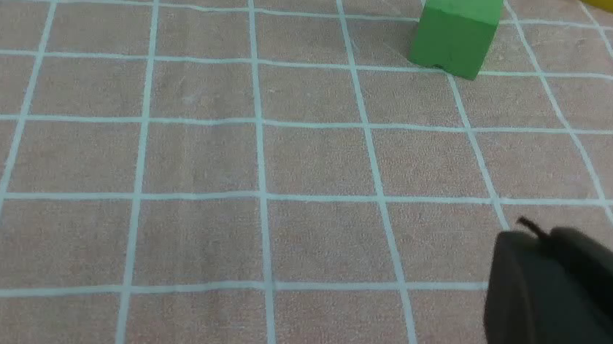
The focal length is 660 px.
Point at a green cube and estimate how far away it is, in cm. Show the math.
Location: (457, 25)
Edges: (422, 14), (493, 35)
Apparent size = sqrt((493 - 422)^2 + (35 - 14)^2) = 74 px
Real size: about 3.4 cm
Depth = focal length * real size / apparent size = 660 * 3.4 / 74 = 30.3 cm
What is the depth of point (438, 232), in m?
0.26
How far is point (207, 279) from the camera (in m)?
0.23
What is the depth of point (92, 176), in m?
0.26
